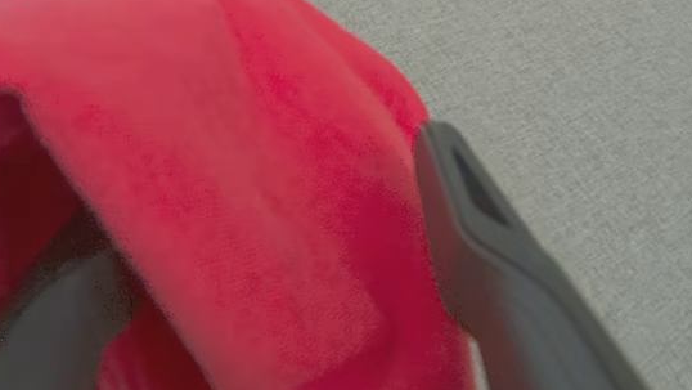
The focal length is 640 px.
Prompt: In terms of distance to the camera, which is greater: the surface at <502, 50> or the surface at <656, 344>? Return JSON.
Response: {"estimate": "surface at <502, 50>"}

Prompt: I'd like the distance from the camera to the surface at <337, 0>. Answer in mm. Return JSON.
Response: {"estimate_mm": 267}

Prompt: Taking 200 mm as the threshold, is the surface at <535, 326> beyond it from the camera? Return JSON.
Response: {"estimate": false}

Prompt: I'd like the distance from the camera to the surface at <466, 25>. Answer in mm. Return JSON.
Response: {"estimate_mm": 285}

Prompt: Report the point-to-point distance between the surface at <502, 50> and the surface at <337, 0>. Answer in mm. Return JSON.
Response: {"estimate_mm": 76}

